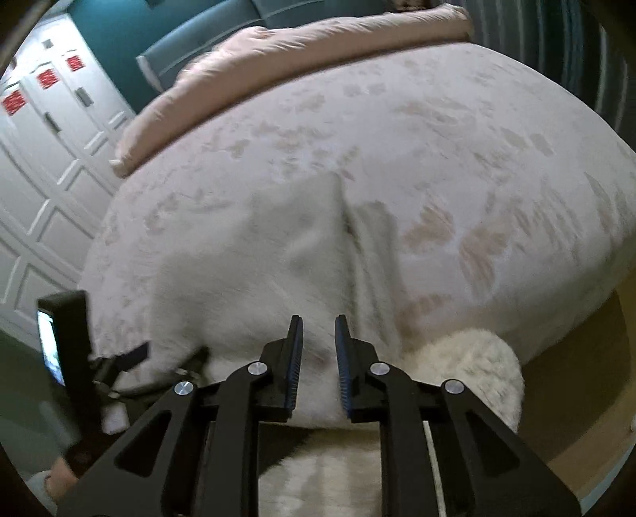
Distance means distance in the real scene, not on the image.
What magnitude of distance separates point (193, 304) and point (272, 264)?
0.084 m

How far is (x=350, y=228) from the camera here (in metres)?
0.203

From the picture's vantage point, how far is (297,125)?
1.460ft

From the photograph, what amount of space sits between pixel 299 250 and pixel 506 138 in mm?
363

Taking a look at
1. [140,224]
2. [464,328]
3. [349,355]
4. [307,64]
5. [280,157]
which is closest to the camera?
[349,355]

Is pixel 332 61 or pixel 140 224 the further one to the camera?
pixel 332 61

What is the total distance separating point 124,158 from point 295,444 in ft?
3.862

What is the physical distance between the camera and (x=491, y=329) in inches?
6.66

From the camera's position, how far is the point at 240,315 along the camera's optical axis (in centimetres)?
18.2

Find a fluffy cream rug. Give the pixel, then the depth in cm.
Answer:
(477, 365), 14.6 cm

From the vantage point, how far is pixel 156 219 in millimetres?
461

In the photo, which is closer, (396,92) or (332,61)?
(396,92)

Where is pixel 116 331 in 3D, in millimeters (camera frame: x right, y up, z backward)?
(-368, -131, -321)

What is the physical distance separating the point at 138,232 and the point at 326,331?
0.547 meters

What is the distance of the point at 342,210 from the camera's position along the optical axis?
0.204 metres

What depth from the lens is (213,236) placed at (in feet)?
0.742

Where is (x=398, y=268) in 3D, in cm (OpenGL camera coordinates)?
(7.7, -0.8, -22.1)

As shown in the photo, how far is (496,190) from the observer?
0.222 meters
